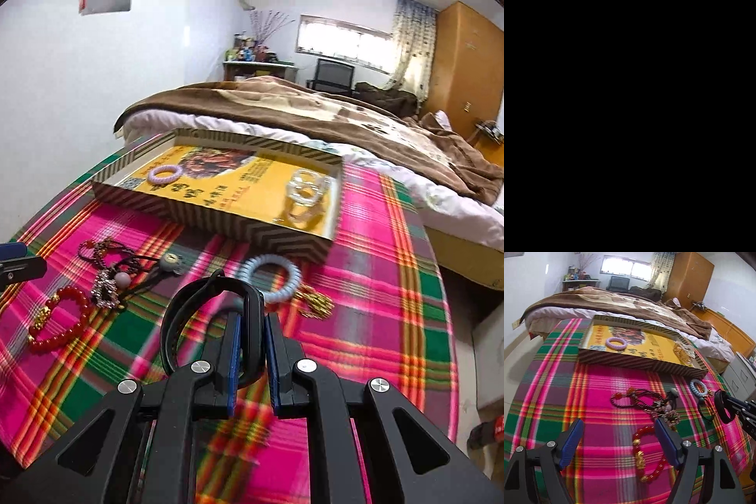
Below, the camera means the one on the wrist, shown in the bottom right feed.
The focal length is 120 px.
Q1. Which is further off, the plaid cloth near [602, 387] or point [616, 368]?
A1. Looks like point [616, 368].

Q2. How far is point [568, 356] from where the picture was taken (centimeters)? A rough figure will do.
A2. About 23 cm.

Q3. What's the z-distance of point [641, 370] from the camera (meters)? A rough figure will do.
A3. 0.25 m or so.

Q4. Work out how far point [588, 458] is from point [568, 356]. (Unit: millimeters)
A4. It comes to 200 mm.

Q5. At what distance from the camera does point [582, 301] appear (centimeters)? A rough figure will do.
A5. About 70 cm.

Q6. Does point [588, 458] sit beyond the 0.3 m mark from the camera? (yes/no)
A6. no

